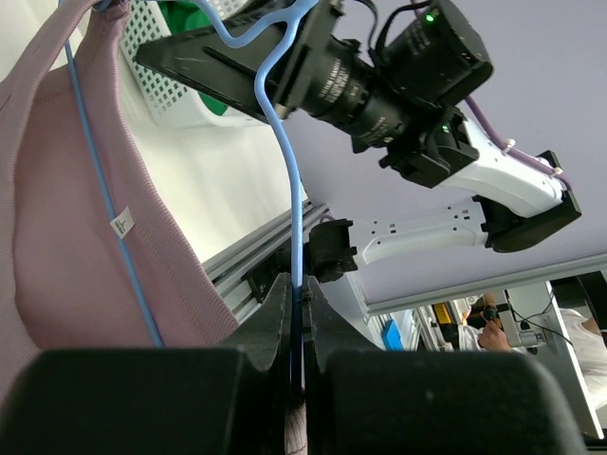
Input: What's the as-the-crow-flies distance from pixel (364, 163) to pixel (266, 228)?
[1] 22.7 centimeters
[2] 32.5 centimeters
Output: [2]
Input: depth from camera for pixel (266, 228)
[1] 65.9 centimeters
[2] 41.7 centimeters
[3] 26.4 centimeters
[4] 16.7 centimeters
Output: [1]
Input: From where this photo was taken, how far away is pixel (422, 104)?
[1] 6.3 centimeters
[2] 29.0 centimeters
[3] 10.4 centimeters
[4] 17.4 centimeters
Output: [2]
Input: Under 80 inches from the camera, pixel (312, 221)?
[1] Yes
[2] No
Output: [1]
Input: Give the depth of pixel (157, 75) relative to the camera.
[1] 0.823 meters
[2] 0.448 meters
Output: [2]
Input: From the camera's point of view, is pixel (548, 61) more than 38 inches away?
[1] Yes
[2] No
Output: [2]
